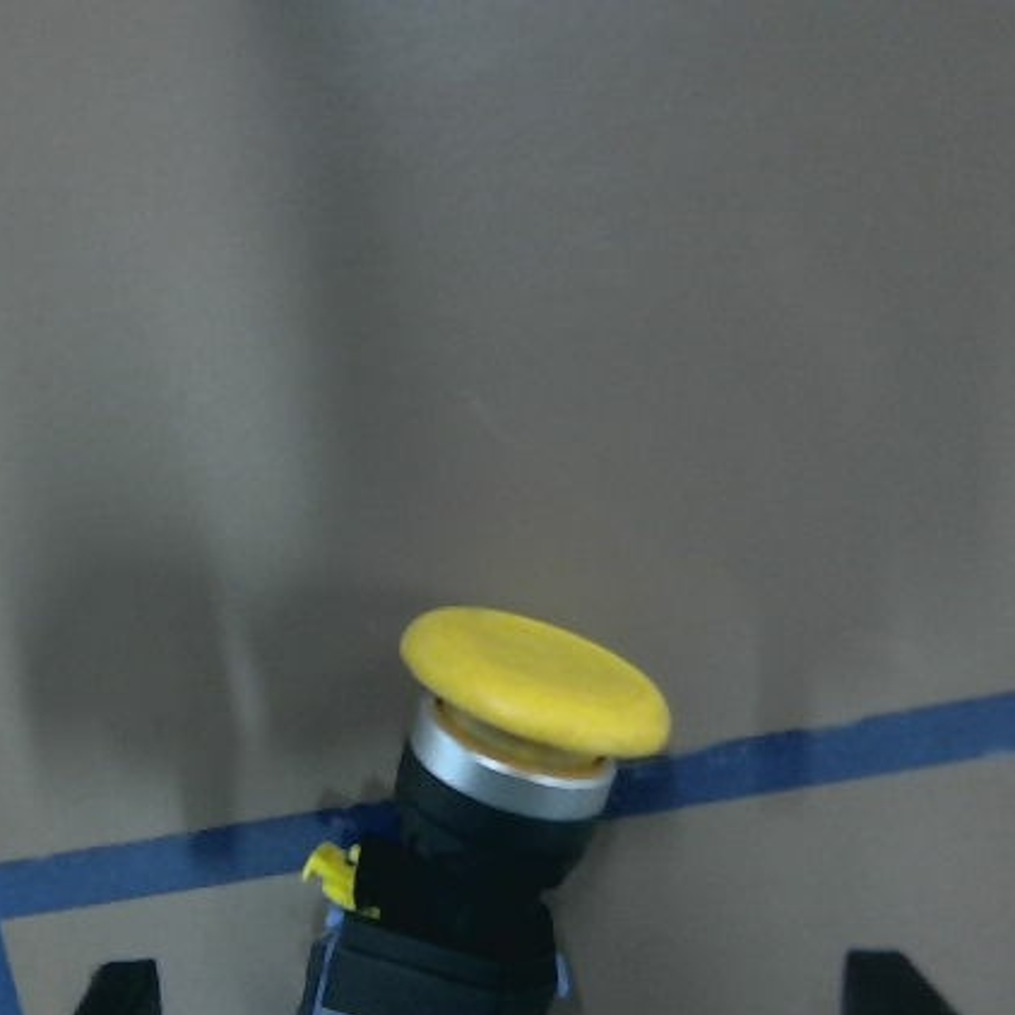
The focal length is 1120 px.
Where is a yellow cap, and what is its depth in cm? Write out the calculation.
Location: (539, 684)
Edges: (405, 637), (670, 726)
Apparent size = √((670 − 405)² + (726 − 637)²) = 280 px
Actual size ≈ 3.8 cm
Depth = focal length × actual size ÷ apparent size = 1120 × 3.8 ÷ 280 = 15.2 cm
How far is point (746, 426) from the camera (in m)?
0.171
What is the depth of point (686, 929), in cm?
18.6
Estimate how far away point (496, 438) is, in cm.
17.2
